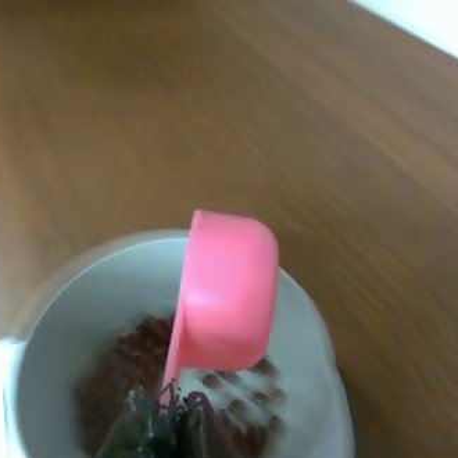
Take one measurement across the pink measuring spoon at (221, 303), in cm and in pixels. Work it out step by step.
True size ≈ 2.4 cm
Endpoints: (179, 296), (272, 313)
Size in the image = √((272 − 179)² + (313 − 296)²) = 95 px
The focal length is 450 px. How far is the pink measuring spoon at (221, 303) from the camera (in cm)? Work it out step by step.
Depth = focal length × true size / size in the image = 450 × 2.4 / 95 = 11.4 cm
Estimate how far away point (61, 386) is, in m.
0.192
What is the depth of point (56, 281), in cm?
31.0
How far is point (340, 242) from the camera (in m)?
0.303
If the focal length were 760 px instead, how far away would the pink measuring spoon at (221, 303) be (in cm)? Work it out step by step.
Depth = focal length × true size / size in the image = 760 × 2.4 / 95 = 19.2 cm
